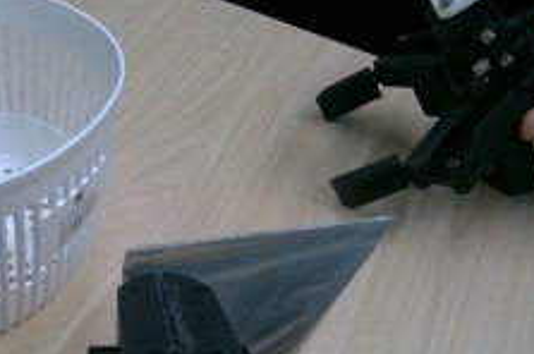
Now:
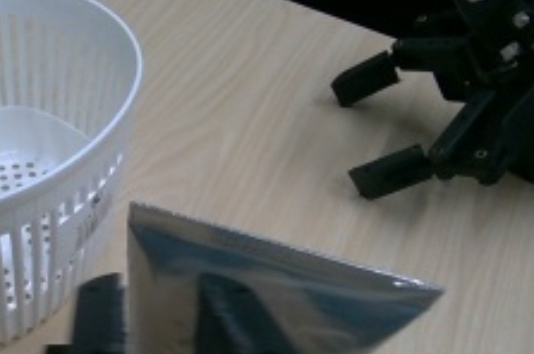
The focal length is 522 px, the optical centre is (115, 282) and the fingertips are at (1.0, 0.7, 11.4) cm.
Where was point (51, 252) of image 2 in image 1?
[34, 246]
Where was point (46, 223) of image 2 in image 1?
[30, 215]
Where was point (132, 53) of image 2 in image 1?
[116, 57]
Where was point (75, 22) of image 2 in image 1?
[65, 32]
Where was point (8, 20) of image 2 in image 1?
[2, 31]
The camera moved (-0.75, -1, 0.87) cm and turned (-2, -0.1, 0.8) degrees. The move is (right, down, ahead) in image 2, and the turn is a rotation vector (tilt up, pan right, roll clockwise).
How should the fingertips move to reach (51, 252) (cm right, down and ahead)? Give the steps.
In image 1: (34, 246)
Lens distortion: small
Without the rotation = (34, 246) rotated by (2, 0.1, -0.8) degrees = (34, 229)
Disparity in y = 229 - 252 = -23 px
Pixels from centre = 229 - 282 = -53 px
Depth = (focal length * move down - pixels from centre * move ahead) / disparity = (522 * (-1) - (-53) * 0.87) / (-23) = (-522 - (-46.11)) / (-23) = -475.89 / (-23) = 20.7 cm
Right of the camera = (x - centre x) * depth / focal length = (51 - 115) * 20.7 / 522 = -2.5 cm
Down from the camera = (y - centre y) * depth / focal length = (252 - 282) * 20.7 / 522 = -1.2 cm
From the fingertips = (right, down, depth) - fingertips = (-2.5, -1.2, 20.7) - (1.0, 0.7, 11.4) = (-3.5, -1.9, 9.3) cm
Would the fingertips close on that exact spot? no
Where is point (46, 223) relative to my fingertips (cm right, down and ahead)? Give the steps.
In image 1: (30, 215)
Lens distortion: small
Without the rotation = (30, 215) rotated by (2, 0.1, -0.8) degrees = (29, 198)
Disparity in y = 198 - 223 = -25 px
Pixels from centre = 198 - 282 = -84 px
Depth = (focal length * move down - pixels from centre * move ahead) / disparity = (522 * (-1) - (-84) * 0.87) / (-25) = (-522 - (-73.08)) / (-25) = -448.92 / (-25) = 18.0 cm
Right of the camera = (x - centre x) * depth / focal length = (46 - 115) * 18.0 / 522 = -2.4 cm
Down from the camera = (y - centre y) * depth / focal length = (223 - 282) * 18.0 / 522 = -2.0 cm
From the fingertips = (right, down, depth) - fingertips = (-2.4, -2.0, 18.0) - (1.0, 0.7, 11.4) = (-3.4, -2.7, 6.6) cm
Would the fingertips close on that exact spot? no
